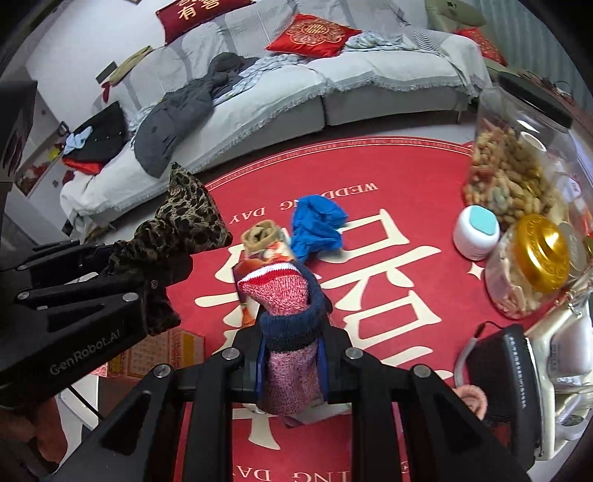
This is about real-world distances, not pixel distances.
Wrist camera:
the spot at (318,114)–the spot at (300,429) distance: 111.3 centimetres
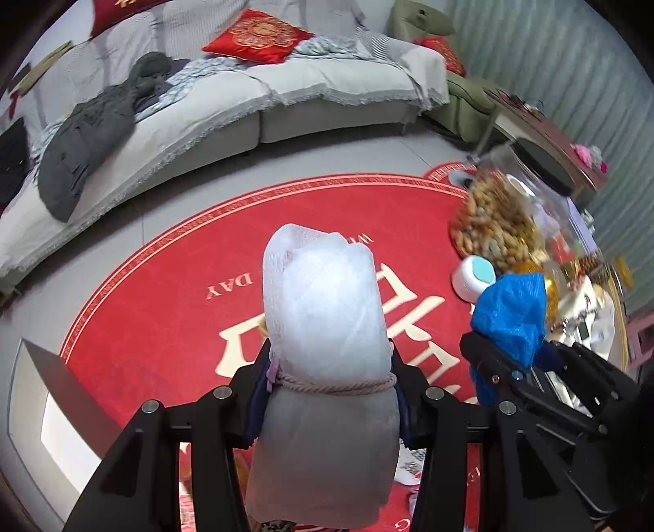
the spot at (193,104)–the spot at (437,195) distance: 82.8 centimetres
